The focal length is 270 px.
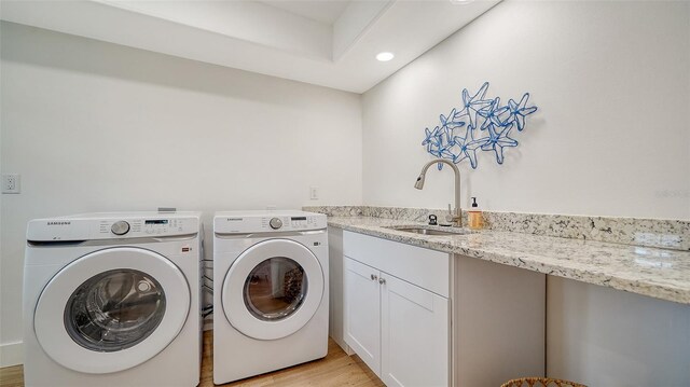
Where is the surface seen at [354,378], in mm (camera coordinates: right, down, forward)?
(52, 1061, 1545)

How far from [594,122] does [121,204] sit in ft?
8.76

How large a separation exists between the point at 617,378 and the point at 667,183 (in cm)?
73

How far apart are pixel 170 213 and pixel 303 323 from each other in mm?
1051

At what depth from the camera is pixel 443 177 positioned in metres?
1.77

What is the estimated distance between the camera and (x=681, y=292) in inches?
19.8

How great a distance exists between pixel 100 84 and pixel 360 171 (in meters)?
2.05

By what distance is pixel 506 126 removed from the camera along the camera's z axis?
54.9 inches

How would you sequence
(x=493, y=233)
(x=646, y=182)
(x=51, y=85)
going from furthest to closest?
(x=51, y=85)
(x=493, y=233)
(x=646, y=182)

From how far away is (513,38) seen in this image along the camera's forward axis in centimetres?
136

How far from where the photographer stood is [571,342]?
112 centimetres

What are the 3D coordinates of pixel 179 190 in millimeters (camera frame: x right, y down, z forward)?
(-1224, -24, 1998)

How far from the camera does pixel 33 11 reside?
1.53 metres

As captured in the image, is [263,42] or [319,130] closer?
[263,42]

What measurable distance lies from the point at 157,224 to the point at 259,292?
2.15 feet

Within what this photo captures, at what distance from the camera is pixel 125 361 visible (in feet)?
4.21

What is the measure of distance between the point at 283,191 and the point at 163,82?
1.18 meters

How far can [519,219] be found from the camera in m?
1.32

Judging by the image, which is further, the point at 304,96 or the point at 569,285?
the point at 304,96

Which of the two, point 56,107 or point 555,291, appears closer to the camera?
point 555,291

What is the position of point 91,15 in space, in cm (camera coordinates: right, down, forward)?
(-145, -102, 154)

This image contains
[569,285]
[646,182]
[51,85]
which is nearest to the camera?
[646,182]

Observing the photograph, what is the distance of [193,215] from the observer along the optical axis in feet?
5.12
